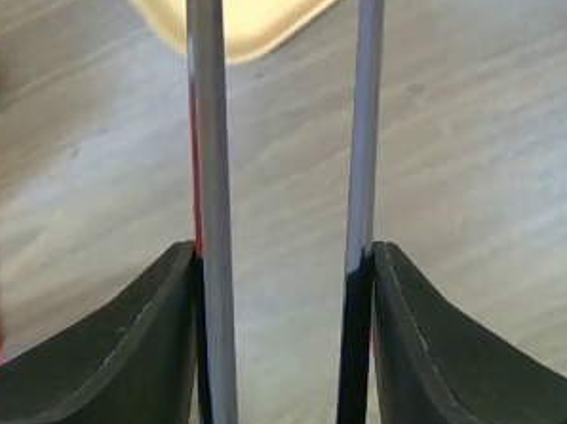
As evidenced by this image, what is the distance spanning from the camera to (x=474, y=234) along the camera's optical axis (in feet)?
1.049

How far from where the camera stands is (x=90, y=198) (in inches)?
13.42

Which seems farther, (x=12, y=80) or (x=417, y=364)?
(x=12, y=80)

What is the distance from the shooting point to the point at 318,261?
334mm

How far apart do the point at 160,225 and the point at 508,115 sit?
0.522ft

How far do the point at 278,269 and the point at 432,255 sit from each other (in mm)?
68

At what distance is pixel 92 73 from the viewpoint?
32.4 centimetres

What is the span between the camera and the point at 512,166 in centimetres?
30.9

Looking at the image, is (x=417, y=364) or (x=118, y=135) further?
(x=118, y=135)

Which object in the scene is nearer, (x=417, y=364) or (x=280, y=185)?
(x=417, y=364)

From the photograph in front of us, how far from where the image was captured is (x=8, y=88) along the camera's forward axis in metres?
0.331

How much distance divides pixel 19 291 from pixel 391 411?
28.4cm

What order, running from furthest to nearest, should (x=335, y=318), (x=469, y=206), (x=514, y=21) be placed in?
(x=335, y=318)
(x=469, y=206)
(x=514, y=21)

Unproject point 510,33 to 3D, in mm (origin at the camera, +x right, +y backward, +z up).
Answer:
(91, -293, 72)

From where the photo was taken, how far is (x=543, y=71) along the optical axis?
0.295 metres

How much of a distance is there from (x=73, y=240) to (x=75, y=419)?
0.285 m

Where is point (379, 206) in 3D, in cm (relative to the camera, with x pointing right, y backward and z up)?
(4.2, -32.2, 0.3)

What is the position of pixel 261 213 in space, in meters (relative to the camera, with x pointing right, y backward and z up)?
(-0.009, -0.331, 0.000)

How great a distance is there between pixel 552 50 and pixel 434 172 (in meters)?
0.069

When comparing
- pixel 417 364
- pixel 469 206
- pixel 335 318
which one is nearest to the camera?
pixel 417 364

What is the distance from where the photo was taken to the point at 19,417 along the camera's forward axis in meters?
0.071

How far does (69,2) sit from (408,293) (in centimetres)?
25.3

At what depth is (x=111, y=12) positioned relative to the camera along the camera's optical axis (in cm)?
31.5
